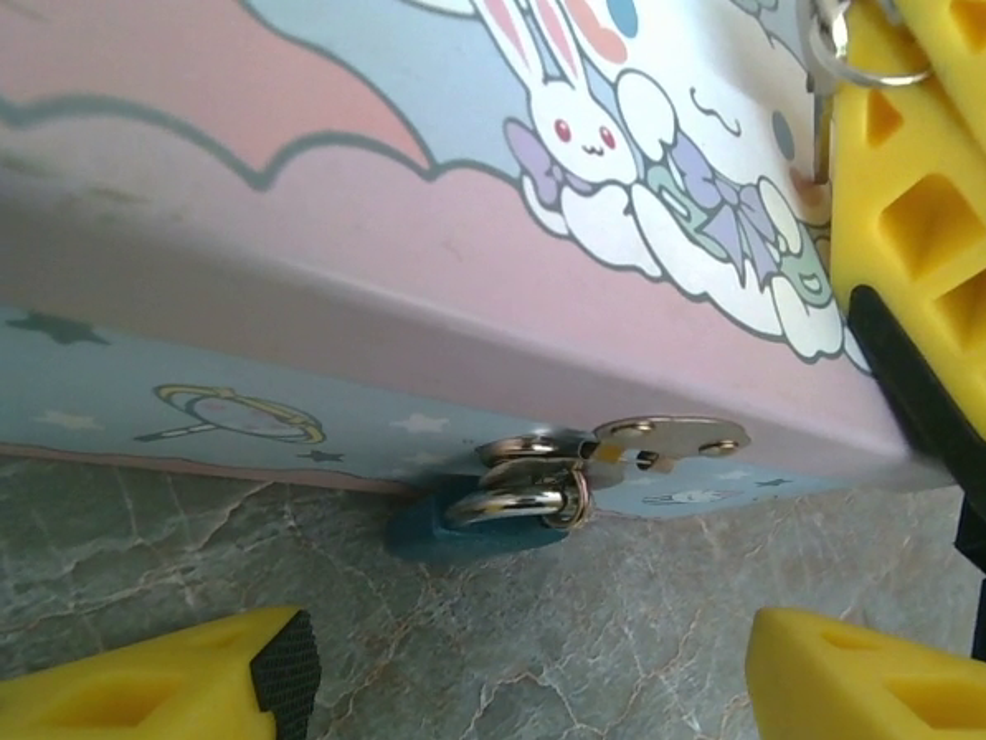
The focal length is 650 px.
In this frame rotated by 180 degrees, is the small blue padlock at column 433, row 529 to the right or left of the thin key at column 821, row 103?
Right.
If tape were laid horizontally from the left edge of the picture, which would it reach using less tape, the small blue padlock at column 433, row 529 or the thin key at column 821, row 103?
The small blue padlock.
